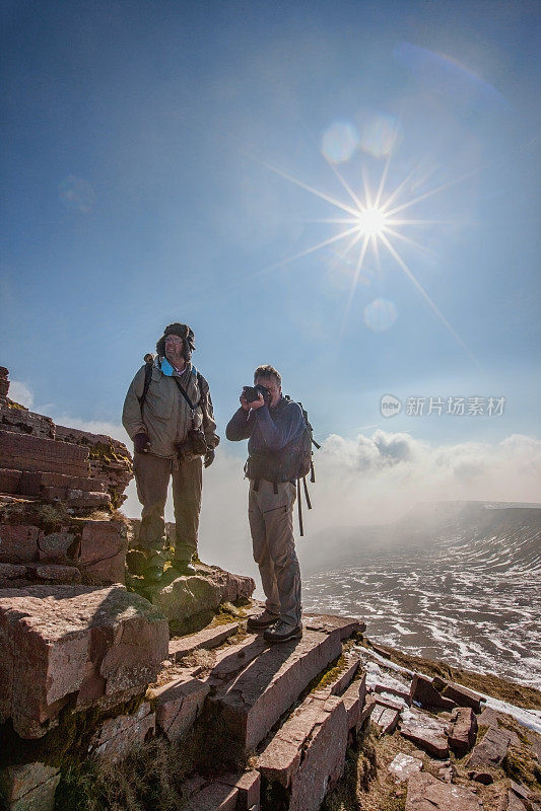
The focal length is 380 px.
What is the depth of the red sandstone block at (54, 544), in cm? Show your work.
Endpoints: (37, 537), (76, 537)
Actual size ~ 29.4 cm
Size in pixels = 76 - 37 = 39 px
Depth = focal length * actual size / size in pixels = 380 * 29.4 / 39 = 286.5 cm
